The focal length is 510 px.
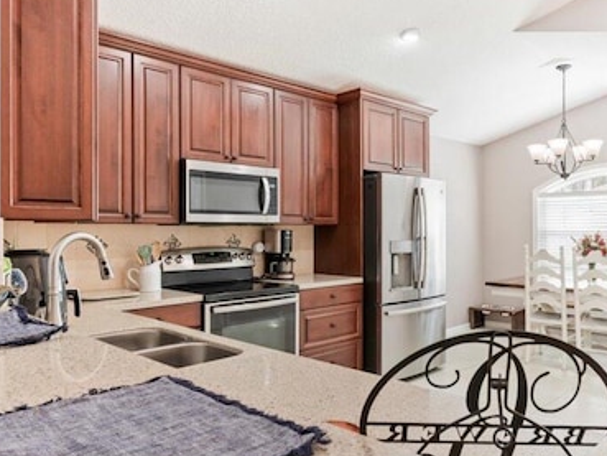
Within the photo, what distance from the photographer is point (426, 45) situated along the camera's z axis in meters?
3.61

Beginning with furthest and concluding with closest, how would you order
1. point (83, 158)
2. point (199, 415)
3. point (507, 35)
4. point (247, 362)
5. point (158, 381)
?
point (507, 35) > point (83, 158) > point (247, 362) > point (158, 381) > point (199, 415)

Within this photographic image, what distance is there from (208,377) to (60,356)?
40 centimetres

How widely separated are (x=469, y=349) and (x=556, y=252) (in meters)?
1.52

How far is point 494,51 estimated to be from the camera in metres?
3.80

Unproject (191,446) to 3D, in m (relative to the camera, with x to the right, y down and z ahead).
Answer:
(-0.14, 0.29, 0.71)

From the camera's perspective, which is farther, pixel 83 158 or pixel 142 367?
pixel 83 158

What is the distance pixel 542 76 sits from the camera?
4.34 metres

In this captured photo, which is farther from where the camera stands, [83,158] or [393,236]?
[393,236]

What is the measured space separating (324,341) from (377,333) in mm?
469

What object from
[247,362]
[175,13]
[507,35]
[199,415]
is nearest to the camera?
[199,415]

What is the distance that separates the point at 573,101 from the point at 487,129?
3.10ft

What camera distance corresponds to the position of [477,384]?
80cm

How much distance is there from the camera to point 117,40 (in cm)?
313

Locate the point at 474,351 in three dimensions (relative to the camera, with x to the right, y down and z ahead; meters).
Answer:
(1.78, 1.28, 5.10)

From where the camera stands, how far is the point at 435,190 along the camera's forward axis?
4338 millimetres

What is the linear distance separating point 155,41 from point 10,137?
1463 mm

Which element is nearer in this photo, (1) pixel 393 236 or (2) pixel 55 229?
(2) pixel 55 229

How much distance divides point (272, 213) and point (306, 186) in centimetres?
44

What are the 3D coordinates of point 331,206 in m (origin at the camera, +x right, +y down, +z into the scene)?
(0.25, -0.18, 4.20)

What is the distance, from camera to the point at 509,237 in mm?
5824

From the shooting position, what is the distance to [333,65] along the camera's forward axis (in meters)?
3.74

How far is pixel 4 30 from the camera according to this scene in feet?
6.69
